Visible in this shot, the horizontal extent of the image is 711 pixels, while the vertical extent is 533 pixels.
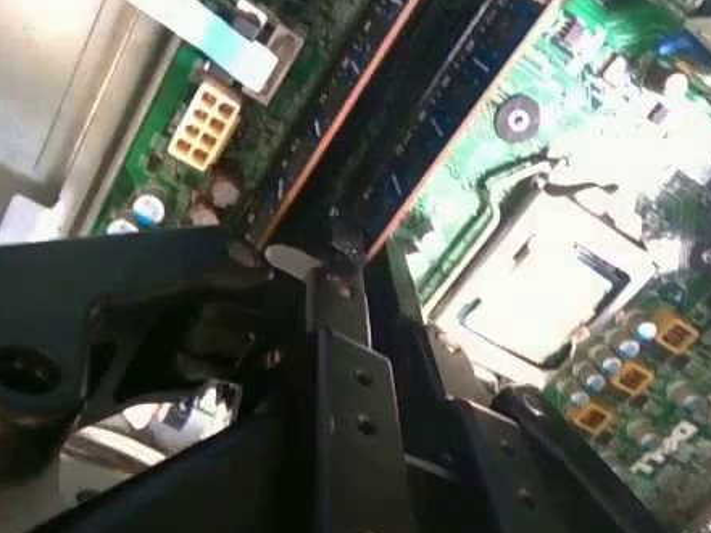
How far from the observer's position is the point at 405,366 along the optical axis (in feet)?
0.397

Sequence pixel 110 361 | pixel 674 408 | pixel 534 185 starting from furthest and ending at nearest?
1. pixel 674 408
2. pixel 534 185
3. pixel 110 361

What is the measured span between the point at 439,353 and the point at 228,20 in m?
0.088

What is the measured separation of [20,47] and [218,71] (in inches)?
2.40

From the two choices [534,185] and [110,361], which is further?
[534,185]

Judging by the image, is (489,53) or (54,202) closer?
(489,53)

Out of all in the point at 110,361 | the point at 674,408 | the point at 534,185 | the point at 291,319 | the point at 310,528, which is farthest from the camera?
the point at 674,408

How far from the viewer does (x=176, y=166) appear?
0.523ft

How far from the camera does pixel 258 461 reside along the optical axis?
77 millimetres

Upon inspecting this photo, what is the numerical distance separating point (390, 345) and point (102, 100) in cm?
10.2

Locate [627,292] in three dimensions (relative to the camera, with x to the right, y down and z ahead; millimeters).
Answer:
(79, 8, 187)

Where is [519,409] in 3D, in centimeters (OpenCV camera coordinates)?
(2.9, 2.6, 11.3)

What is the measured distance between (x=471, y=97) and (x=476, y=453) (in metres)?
0.074

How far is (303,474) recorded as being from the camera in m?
0.074

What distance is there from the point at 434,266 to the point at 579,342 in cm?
5.2

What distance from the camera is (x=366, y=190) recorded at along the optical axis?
0.513ft

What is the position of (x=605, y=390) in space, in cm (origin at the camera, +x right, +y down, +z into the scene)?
(7.9, 4.0, 20.4)

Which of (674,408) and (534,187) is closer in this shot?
(534,187)

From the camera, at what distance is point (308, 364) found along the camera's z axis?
9.4 cm

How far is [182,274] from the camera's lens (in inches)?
3.80

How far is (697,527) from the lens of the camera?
9.58 inches

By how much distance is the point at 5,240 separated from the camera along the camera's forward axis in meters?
0.173

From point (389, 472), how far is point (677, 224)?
144mm
